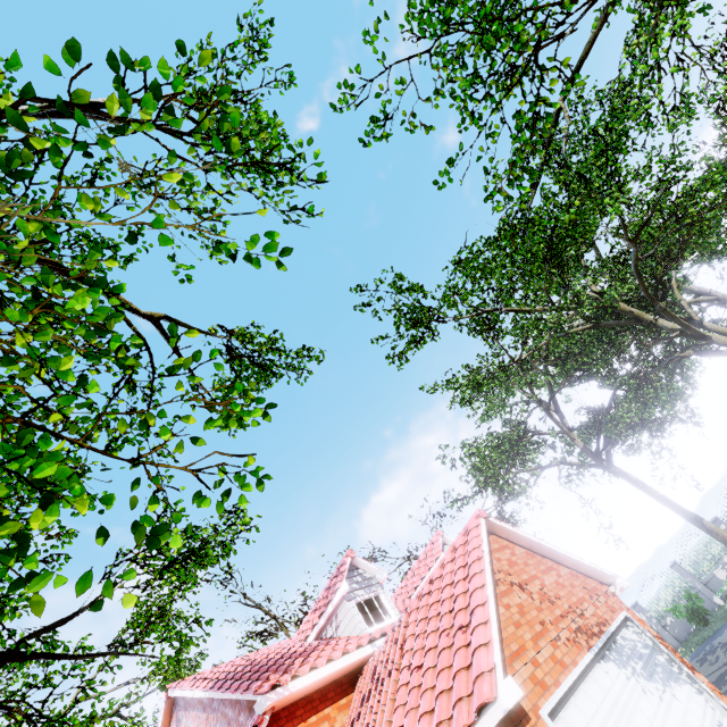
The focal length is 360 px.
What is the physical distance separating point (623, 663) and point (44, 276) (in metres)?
10.7

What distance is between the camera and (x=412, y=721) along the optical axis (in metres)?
6.17

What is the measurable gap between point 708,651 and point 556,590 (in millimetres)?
14761

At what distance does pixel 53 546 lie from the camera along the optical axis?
37.0 feet

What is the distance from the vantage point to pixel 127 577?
252cm

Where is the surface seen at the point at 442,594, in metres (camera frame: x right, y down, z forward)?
(1.72, 5.03, 7.90)

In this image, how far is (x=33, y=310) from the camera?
2422 millimetres

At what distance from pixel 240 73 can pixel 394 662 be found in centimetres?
1427

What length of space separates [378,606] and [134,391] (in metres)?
11.0

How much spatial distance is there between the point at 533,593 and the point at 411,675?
293 centimetres

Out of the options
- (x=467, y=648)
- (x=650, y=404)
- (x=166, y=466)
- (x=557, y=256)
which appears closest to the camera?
(x=166, y=466)

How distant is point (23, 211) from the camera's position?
7.61 ft

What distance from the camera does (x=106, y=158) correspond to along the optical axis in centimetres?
896

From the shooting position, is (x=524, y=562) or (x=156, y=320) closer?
(x=524, y=562)

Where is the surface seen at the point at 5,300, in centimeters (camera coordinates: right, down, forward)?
(-551, -97, 559)

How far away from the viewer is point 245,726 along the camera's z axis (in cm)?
919

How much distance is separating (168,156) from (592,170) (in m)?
13.6

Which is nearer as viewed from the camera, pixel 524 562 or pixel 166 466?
pixel 166 466

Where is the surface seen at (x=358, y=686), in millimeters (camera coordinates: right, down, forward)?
(-139, 8814, 9914)

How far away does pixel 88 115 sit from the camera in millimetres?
6324

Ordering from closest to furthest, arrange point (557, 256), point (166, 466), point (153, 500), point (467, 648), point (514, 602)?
point (153, 500)
point (166, 466)
point (467, 648)
point (514, 602)
point (557, 256)

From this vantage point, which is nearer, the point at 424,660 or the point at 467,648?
the point at 467,648

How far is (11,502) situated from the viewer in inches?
376
